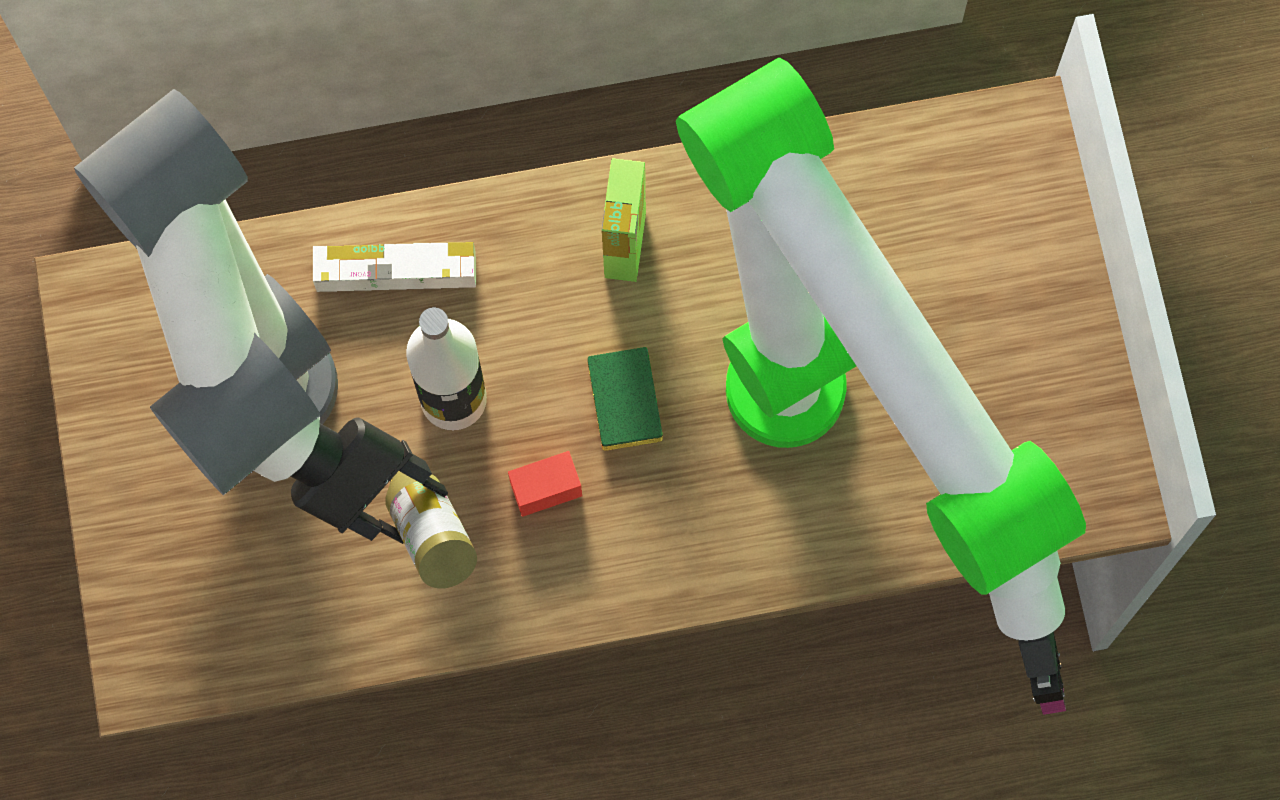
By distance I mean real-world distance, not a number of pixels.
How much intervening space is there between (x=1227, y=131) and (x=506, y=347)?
4.151 feet

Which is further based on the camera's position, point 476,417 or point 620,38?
point 620,38

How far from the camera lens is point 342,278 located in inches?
130.41

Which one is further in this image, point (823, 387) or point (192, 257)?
point (823, 387)

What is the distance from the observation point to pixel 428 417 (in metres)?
3.296

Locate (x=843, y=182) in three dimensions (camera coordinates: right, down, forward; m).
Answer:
(0.236, -0.253, 3.382)

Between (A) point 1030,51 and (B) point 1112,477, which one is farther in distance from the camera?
(A) point 1030,51

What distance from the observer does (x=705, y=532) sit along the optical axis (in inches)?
128.87

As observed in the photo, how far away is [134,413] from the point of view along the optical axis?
10.874ft

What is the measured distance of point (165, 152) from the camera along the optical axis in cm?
267.7

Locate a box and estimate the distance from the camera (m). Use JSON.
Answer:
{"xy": [624, 219], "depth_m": 3.188}

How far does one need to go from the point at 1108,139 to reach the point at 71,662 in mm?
1572

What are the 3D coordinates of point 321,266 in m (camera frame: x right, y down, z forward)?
(-0.363, -0.152, 3.316)

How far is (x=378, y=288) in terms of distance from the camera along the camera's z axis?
10.974 ft

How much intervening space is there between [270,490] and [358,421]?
0.486 m

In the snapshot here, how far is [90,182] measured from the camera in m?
2.673

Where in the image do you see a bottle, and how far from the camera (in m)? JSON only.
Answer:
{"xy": [430, 532], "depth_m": 2.856}

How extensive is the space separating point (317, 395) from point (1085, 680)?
118.4 cm

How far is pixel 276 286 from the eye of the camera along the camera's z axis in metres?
3.137
